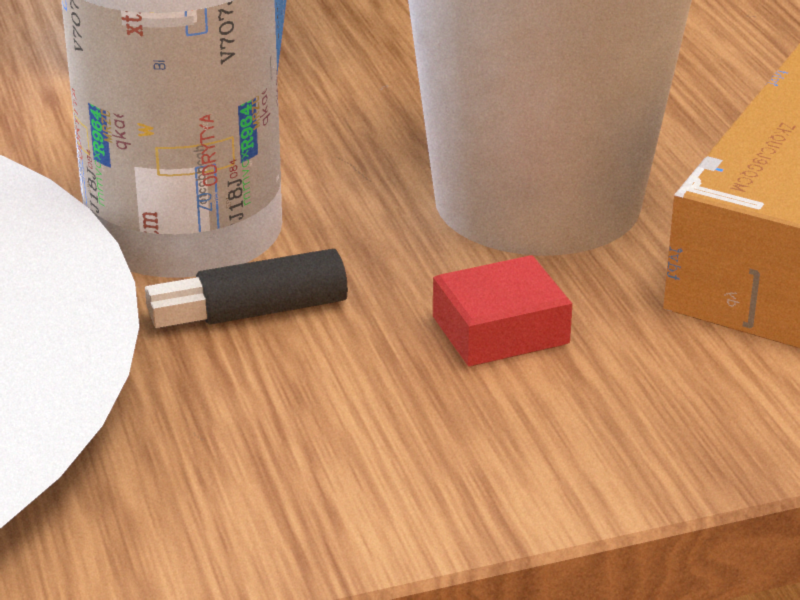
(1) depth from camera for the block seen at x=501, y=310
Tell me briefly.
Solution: Roughly 51.7 centimetres.
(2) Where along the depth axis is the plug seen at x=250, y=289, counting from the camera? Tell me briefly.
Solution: It's roughly 53.4 centimetres from the lens.
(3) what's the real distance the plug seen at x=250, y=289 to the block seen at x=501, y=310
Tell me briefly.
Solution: About 7.1 centimetres apart.
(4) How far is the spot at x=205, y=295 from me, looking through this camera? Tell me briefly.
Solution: I'd say 53.2 centimetres.
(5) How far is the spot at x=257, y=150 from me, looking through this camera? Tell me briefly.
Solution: Estimated at 55.0 centimetres.
